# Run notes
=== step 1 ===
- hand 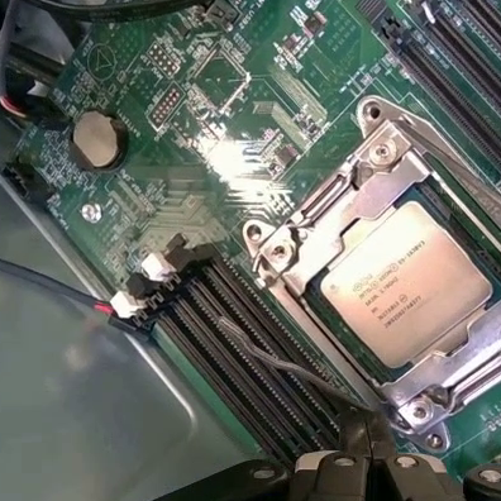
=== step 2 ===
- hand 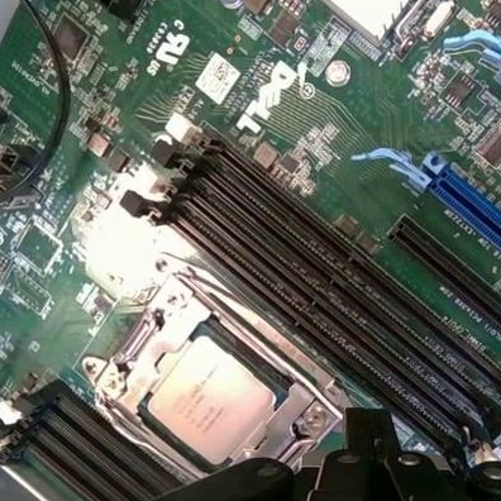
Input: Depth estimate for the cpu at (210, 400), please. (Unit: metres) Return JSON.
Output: {"answer_m": 0.190}
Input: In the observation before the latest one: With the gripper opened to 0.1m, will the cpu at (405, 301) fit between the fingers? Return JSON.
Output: {"answer": true}
